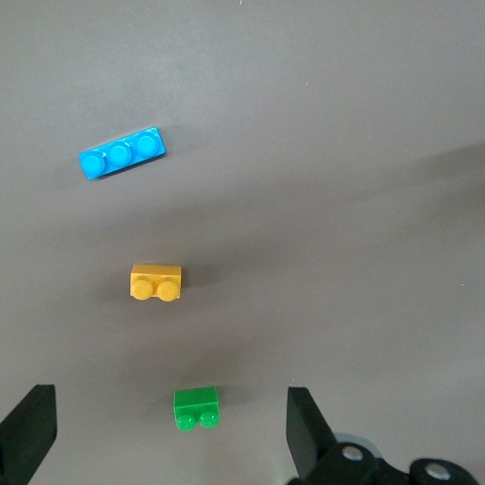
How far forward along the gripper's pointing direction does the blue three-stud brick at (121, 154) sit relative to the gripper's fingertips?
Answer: 27.8 centimeters.
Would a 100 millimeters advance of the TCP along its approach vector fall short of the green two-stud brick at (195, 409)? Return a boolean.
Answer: True
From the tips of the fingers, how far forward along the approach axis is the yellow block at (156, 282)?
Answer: 32.1 centimeters.
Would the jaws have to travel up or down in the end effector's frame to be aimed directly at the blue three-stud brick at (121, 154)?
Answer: Up.
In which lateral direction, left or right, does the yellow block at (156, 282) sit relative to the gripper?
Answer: Left.
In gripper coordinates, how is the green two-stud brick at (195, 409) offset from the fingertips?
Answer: Right by 0.6 centimeters / down by 19.4 centimeters / forward by 35.7 centimeters.
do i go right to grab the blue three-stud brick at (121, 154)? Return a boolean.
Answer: False
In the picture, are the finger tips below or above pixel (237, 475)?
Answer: Above.
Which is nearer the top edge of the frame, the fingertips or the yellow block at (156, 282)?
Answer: The yellow block at (156, 282).
